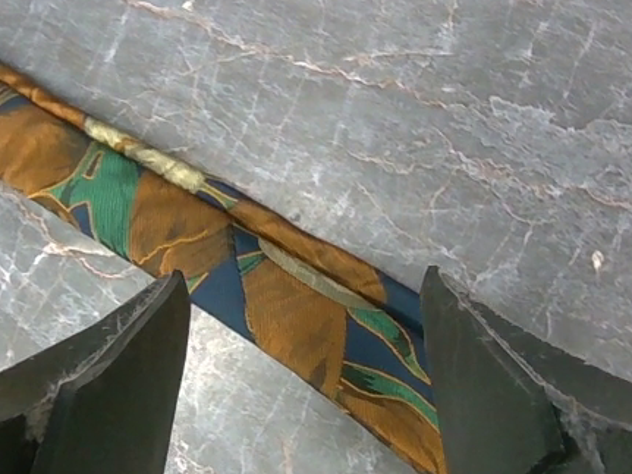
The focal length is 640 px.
Question: How far away does the spot at pixel (358, 66) sit from the point where this was shot?
Answer: ~0.217 metres.

Question: Measure the straight-line distance from the spot at pixel (219, 6) to the spot at pixel (28, 52).
Answer: ~0.082 metres.

Question: In three-dimensional space, how far apart are the spot at pixel (226, 179) and the spot at pixel (418, 69)?
Answer: ~0.076 metres.

Question: Estimate the real-world distance between the spot at pixel (625, 421) and the spot at pixel (167, 408).
Answer: ~0.088 metres.

